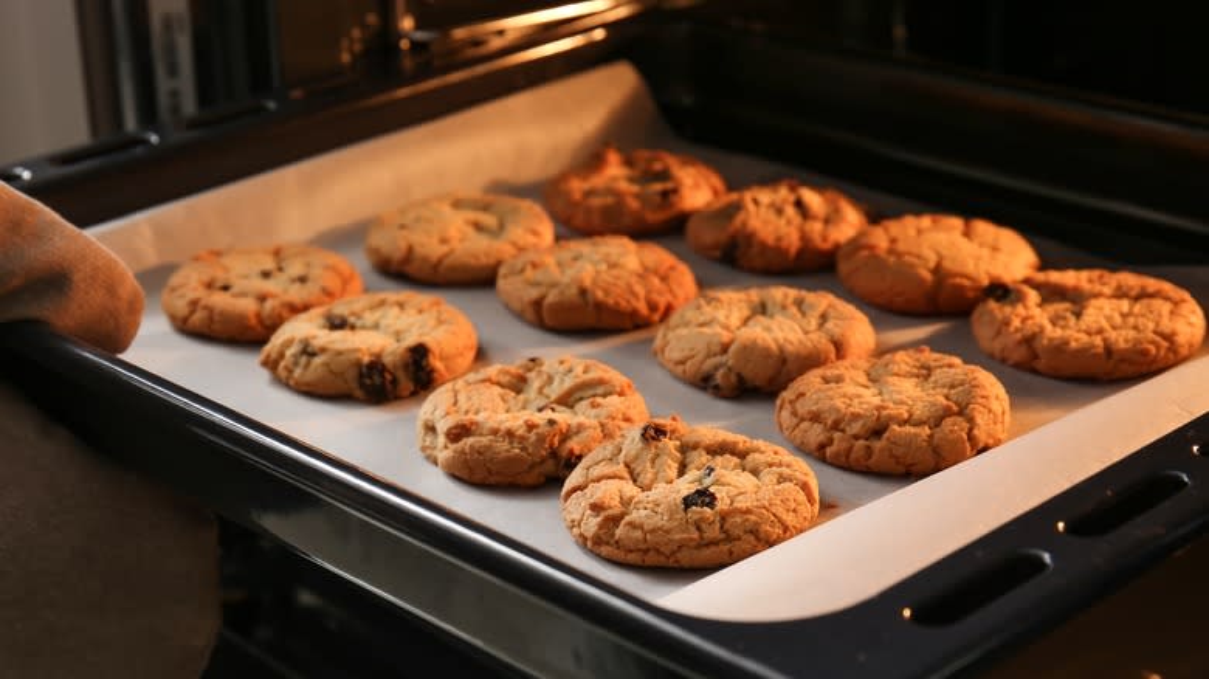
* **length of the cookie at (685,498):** 8.3 cm
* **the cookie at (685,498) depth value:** 80.0 cm
